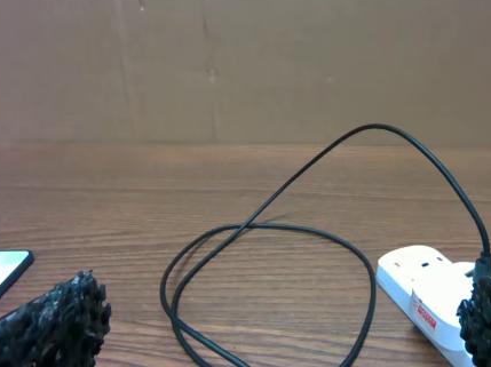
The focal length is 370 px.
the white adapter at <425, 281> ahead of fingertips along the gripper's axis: 14.3 centimeters.
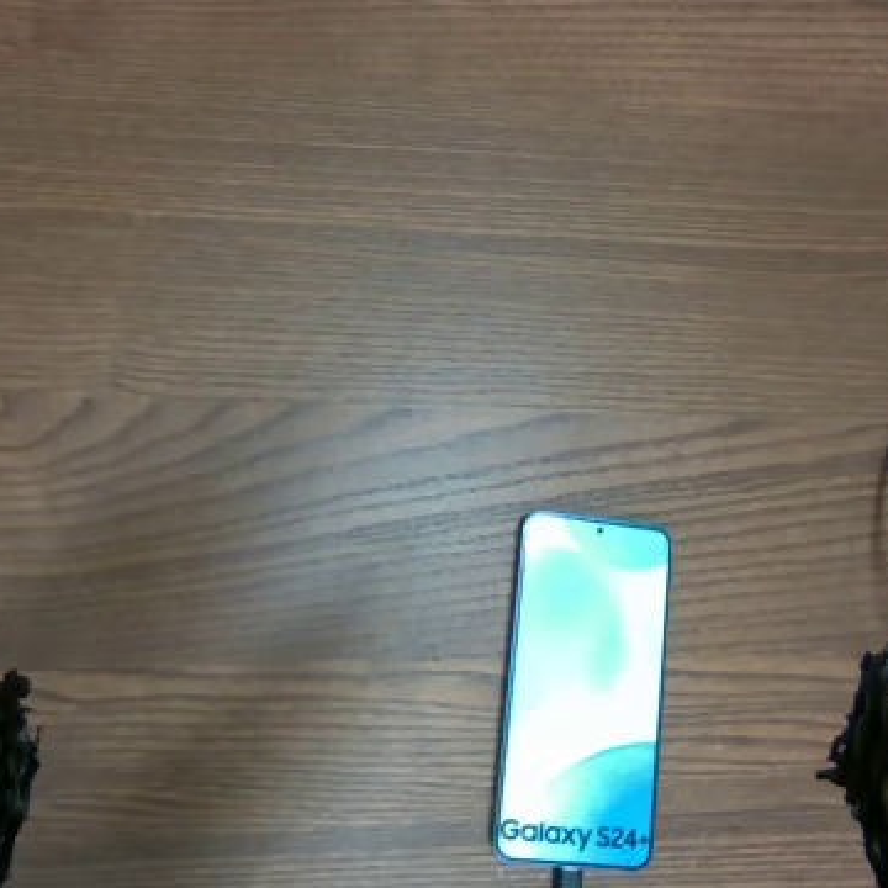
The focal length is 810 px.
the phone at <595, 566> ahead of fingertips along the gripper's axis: 24.9 centimeters.
